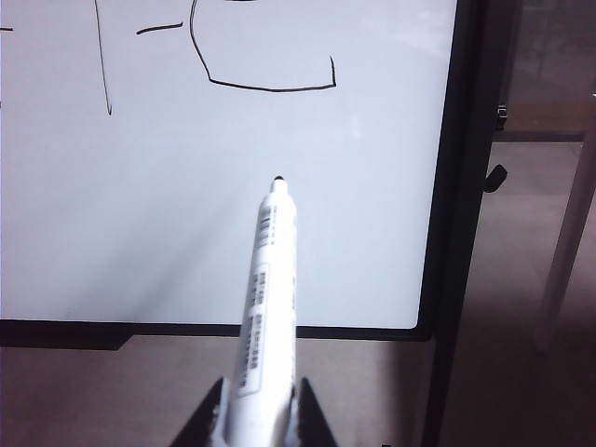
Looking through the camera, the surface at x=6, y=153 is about 38.5 cm away.
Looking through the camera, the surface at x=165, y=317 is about 46.8 cm away.
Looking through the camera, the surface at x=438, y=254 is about 39.9 cm away.
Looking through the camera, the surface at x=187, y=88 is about 34.6 cm away.
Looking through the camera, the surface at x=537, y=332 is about 130.7 cm away.
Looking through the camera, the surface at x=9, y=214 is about 41.7 cm away.
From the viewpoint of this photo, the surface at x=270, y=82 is 34.0 cm away.
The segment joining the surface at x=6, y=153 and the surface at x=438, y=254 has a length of 40.7 cm.
